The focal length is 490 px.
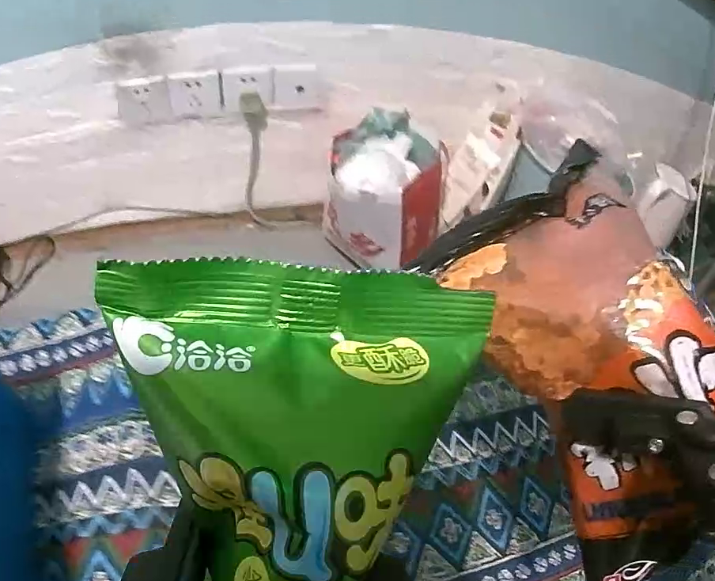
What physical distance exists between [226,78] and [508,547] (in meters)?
0.74

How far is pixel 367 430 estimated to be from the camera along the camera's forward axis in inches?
2.94

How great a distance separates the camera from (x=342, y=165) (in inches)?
28.21

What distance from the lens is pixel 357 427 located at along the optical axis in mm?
74

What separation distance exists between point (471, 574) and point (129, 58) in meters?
0.79

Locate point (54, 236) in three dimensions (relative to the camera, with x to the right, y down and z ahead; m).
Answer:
(-0.593, -0.134, 0.838)

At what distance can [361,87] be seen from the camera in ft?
2.61

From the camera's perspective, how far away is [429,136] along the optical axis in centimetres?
79.4

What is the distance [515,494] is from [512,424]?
5.3 centimetres

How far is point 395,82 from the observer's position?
80.3cm

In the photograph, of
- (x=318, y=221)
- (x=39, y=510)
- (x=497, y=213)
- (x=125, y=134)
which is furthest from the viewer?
(x=318, y=221)

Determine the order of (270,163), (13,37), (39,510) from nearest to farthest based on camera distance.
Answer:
(39,510), (13,37), (270,163)

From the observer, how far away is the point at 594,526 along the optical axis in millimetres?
140

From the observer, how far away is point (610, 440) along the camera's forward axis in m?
0.14

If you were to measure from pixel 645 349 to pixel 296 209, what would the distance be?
874 millimetres

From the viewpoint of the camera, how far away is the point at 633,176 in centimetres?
76.4

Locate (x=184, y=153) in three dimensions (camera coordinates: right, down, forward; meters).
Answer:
(-0.292, -0.254, 0.803)

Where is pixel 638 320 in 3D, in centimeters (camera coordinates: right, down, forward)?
(8.9, 0.5, 13.4)

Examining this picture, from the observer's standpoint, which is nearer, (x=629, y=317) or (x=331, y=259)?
(x=629, y=317)

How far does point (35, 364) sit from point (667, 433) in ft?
1.18

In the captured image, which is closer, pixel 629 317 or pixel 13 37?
pixel 629 317

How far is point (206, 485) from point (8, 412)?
0.23m

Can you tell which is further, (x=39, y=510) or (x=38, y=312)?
(x=38, y=312)
